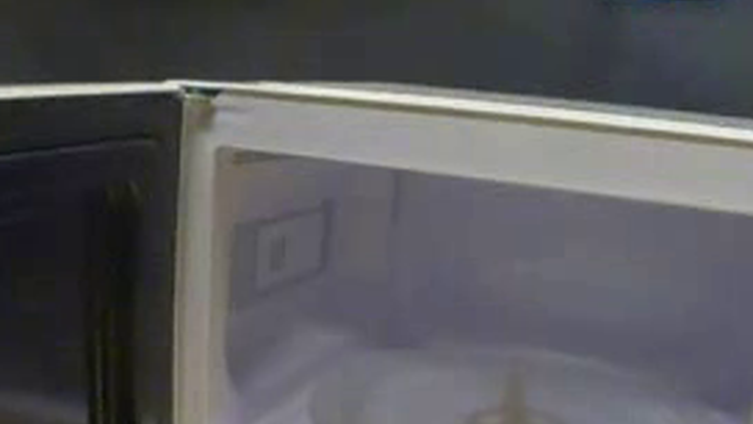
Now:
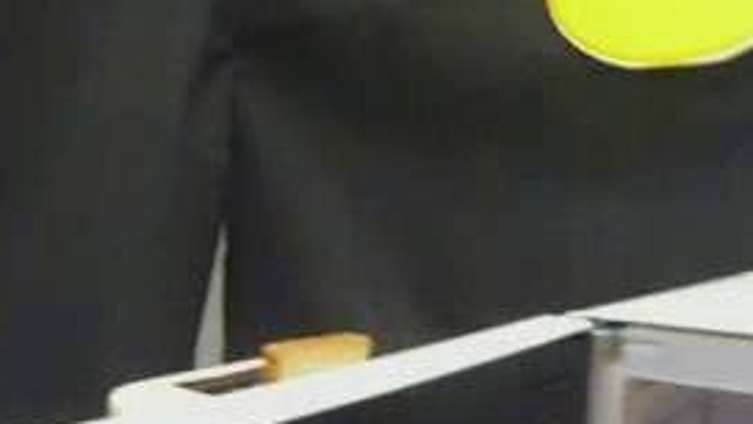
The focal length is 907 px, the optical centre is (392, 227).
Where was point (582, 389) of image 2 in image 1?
[170, 155]
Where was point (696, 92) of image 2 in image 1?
out of view
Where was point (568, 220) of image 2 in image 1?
[205, 44]
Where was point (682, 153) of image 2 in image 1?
out of view
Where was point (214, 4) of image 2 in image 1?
out of view
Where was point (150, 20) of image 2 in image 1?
out of view
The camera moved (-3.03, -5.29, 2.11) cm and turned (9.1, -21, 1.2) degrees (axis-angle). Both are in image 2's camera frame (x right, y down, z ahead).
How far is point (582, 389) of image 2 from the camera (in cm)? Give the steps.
In image 1: (170, 155)
Lens distortion: too large to triangulate
Depth by eye ≈ 37.2 cm
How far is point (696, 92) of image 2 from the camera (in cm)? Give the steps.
In image 1: out of view, so can't triangulate
Depth by eye ≈ 72.7 cm
